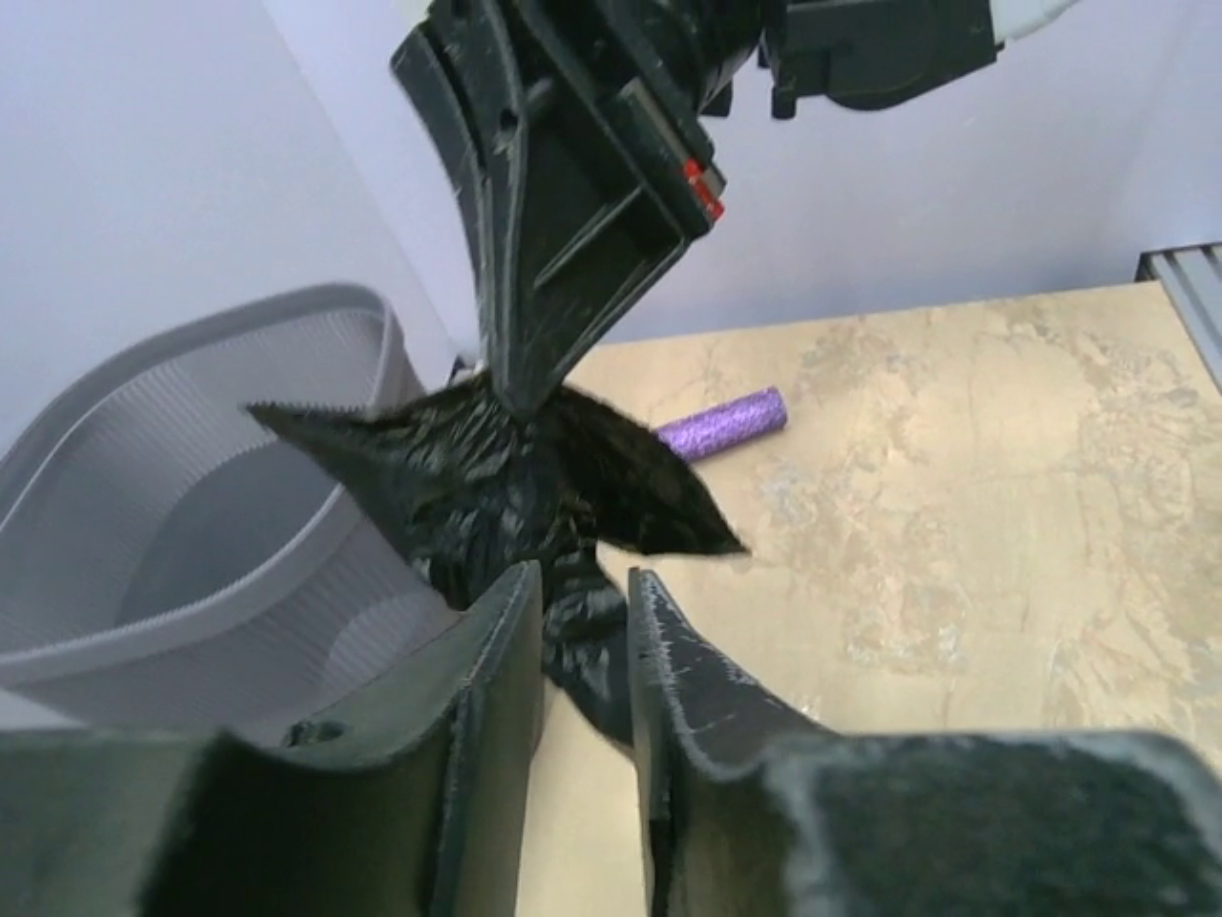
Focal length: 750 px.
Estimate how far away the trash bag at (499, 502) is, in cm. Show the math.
True span ~ 7.9 cm
Edge pixels: (431, 584), (588, 397)
Span in the image = sqrt((588 - 431)**2 + (584 - 397)**2) = 244 px
Depth = focal length * true span / span in the image = 750 * 7.9 / 244 = 24.3 cm
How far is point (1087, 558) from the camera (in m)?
0.522
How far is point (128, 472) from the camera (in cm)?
49.6
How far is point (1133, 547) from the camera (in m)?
0.519
